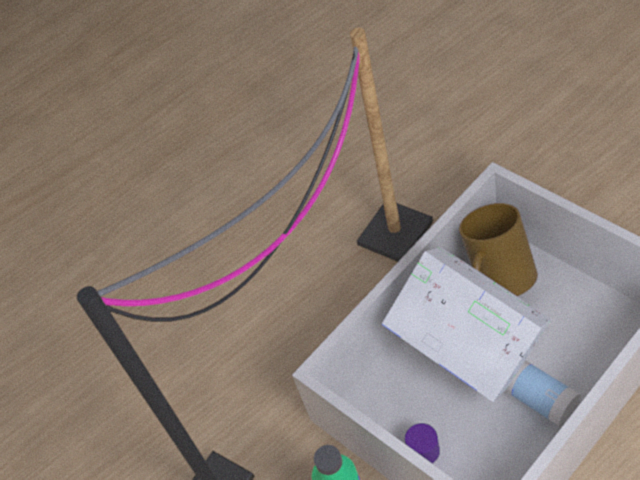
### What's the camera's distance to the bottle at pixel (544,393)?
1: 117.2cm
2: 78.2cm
1

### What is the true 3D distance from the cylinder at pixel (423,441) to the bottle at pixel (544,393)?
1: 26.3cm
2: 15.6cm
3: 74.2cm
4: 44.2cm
2

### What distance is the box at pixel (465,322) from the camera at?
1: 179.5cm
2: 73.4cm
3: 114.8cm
3

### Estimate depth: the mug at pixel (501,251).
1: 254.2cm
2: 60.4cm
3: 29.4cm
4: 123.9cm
4

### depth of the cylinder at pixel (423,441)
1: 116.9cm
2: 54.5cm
1

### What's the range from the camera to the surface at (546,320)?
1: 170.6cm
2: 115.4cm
2

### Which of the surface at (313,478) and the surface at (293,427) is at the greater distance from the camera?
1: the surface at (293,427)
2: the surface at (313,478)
1

